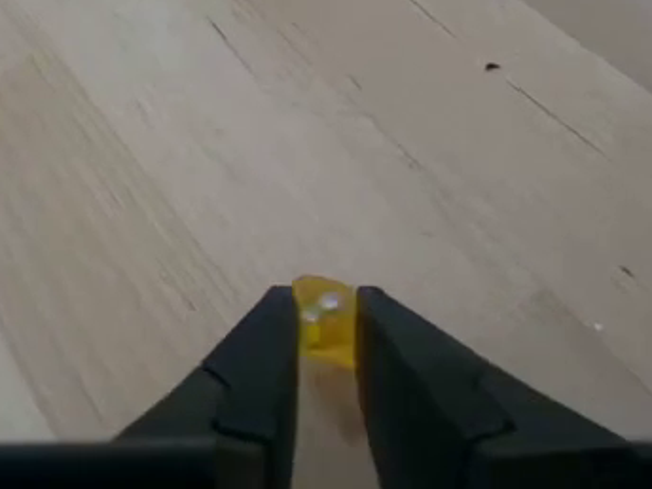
Which sits further from the lens, the spot at (488, 40) or the spot at (448, 440)?
=> The spot at (488, 40)
Distance between the spot at (488, 40) and the tiny yellow die at (321, 311) please
=> 75 mm
Is the spot at (112, 52) nearer to the point the photo was taken from than the spot at (514, 270)?
=> No
Does the gap between the lens and the tiny yellow die at (321, 311) exceed 70 mm?
=> Yes
